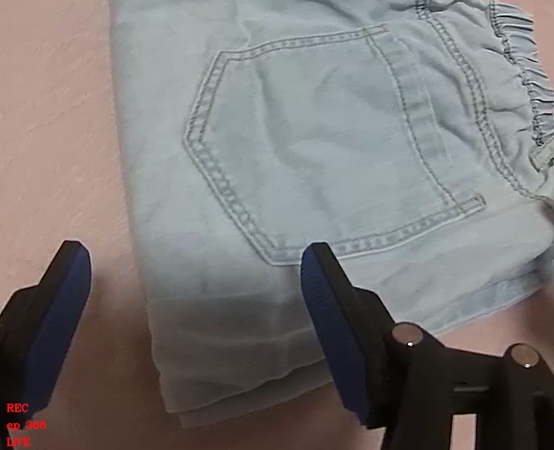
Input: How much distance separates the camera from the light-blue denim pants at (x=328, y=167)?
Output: 16.4 cm
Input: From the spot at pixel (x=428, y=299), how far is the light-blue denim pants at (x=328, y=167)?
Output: 6.3 cm
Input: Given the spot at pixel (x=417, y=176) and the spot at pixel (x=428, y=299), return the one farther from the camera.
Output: the spot at pixel (x=417, y=176)
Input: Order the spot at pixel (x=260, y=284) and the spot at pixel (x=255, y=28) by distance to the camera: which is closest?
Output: the spot at pixel (x=260, y=284)
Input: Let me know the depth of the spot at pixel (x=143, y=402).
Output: 13.0 cm
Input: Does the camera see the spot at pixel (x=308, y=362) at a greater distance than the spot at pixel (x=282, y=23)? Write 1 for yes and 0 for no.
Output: 0
